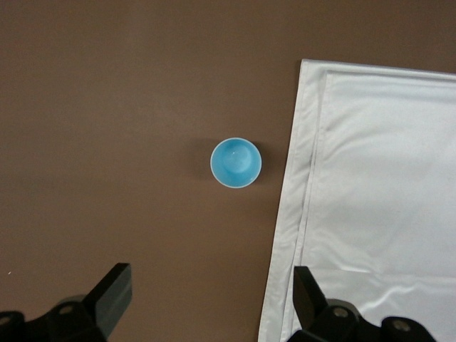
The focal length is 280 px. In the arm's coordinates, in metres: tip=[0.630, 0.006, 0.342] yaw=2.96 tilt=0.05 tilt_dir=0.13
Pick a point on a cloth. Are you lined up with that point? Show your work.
Cloth: pixel (366, 217)
Spot straight below the gripper: (234, 188)
Offset right in the image: about 0.238 m
Offset up in the image: about -0.057 m
Image right, in the arm's axes = (cos(yaw), sin(yaw)) = (cos(2.96), sin(2.96)) = (-0.984, 0.181)
Image up, in the arm's axes = (-sin(yaw), cos(yaw)) = (-0.181, -0.984)
Move = offset right * image right + offset up * image up = 0.238 * (-0.984, 0.181) + (-0.057) * (-0.181, -0.984) = (-0.224, 0.099) m
Target = tip + move = (0.630, 0.006) + (-0.224, 0.099) = (0.406, 0.105) m
Distance to move = sqrt((-0.224)^2 + 0.099^2) = 0.245 m
Lined up (within 0.02 m)? 0.245 >= 0.02, so no
